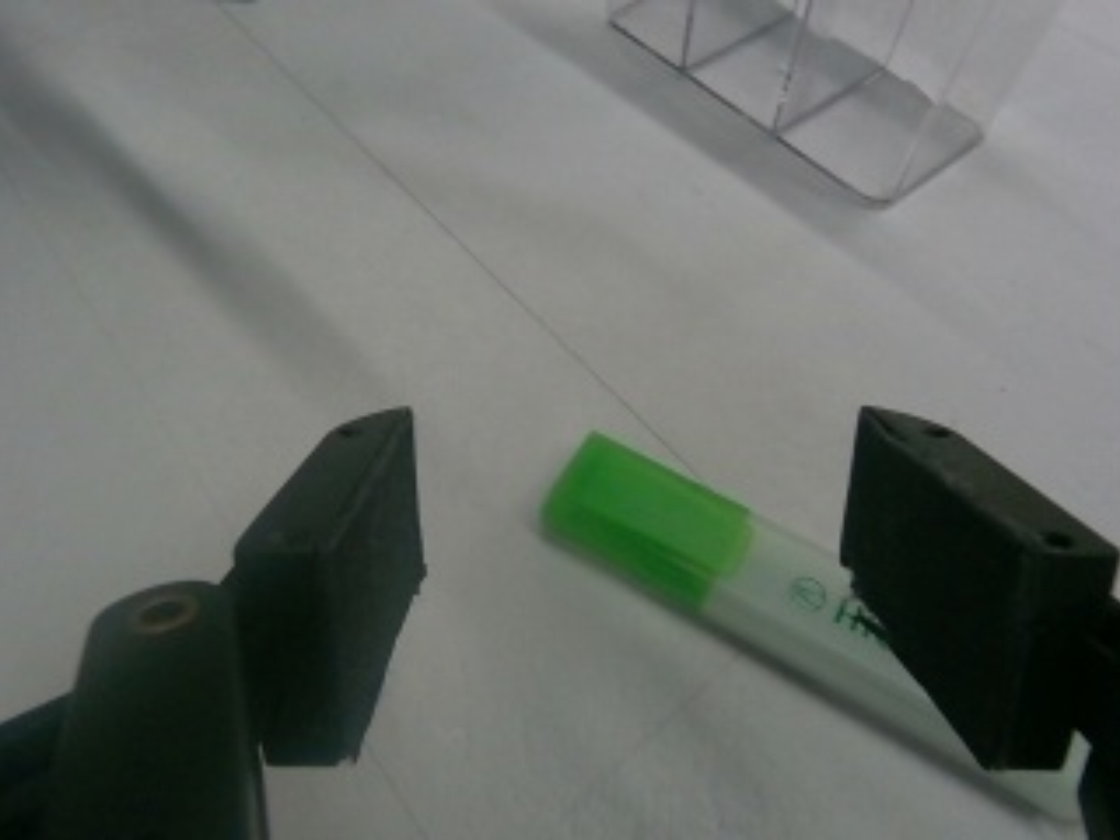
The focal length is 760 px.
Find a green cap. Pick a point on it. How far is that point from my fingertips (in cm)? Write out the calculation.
Where the fingertips would meet: at (625, 463), depth ≈ 11.2 cm
Green cap: at (624, 509), depth ≈ 16.0 cm
Ahead = object depth - fingertip depth = 16.0 - 11.2 = 4.8 cm
Right of the fingertips ≈ 0.4 cm
Down from the fingertips ≈ 1.2 cm
Distance = sqrt(ahead^2 + right^2 + down^2) = sqrt(4.8^2 + 0.4^2 + 1.2^2) = 5.0 cm
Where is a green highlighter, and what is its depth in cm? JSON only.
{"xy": [694, 547], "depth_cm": 15.6}
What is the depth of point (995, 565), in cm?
7.1
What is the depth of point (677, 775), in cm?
14.7
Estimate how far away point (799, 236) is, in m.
0.220
